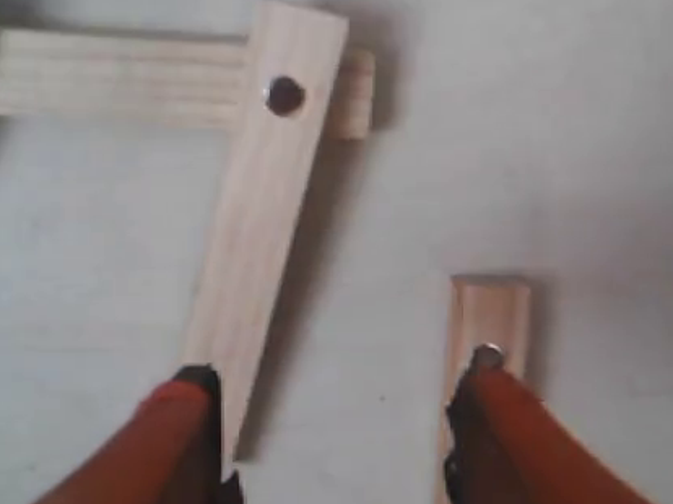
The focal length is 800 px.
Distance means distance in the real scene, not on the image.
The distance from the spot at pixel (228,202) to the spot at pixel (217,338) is 3 cm.
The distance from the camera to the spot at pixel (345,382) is 19 cm.
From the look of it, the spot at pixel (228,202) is 17 cm from the camera.
